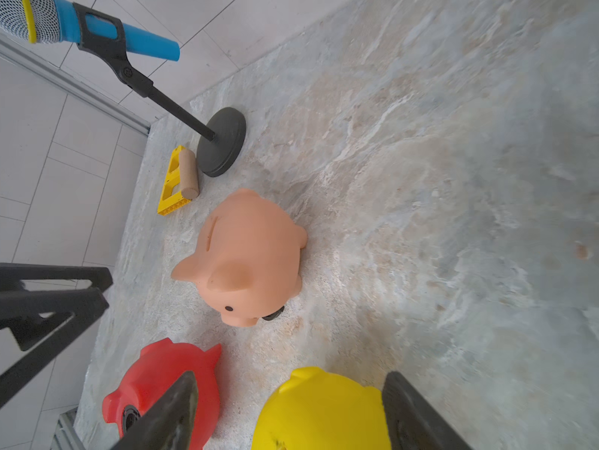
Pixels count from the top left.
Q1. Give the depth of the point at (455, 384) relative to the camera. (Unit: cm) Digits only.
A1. 18.4

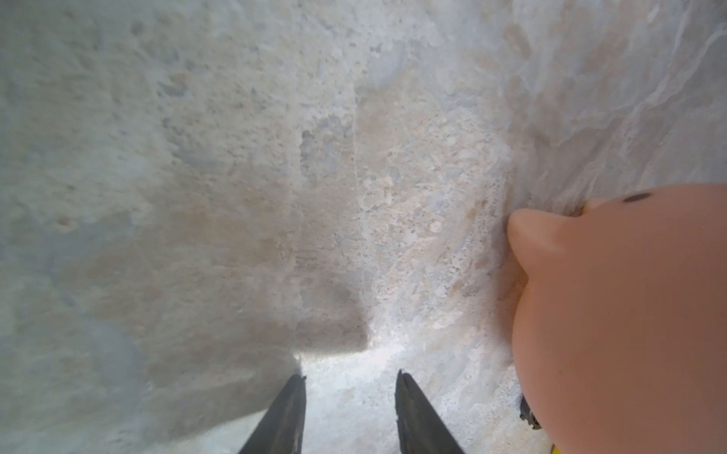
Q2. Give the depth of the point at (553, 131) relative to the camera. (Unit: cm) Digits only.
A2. 11.6

